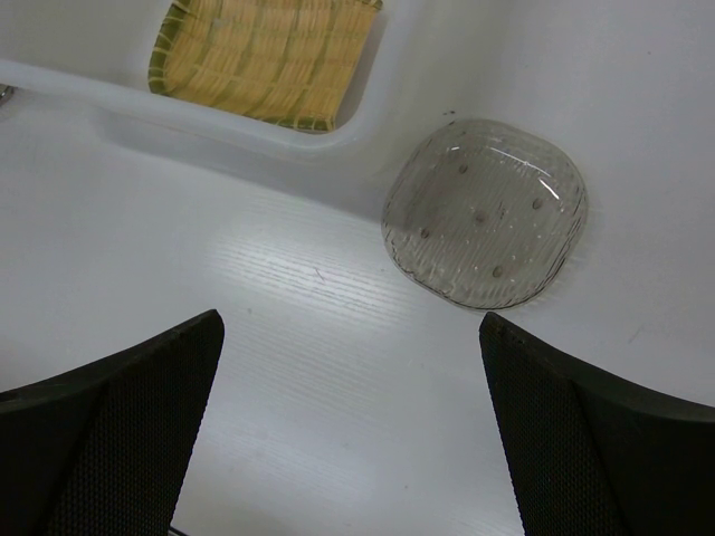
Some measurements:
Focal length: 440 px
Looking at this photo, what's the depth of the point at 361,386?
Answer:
0.352 metres from the camera.
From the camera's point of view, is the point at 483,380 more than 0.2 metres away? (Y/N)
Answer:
Y.
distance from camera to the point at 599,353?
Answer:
0.313 metres, roughly.
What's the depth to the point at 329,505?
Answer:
Around 0.343 metres.
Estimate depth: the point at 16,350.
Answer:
Its depth is about 0.450 metres.
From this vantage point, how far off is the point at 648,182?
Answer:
Close to 0.324 metres.
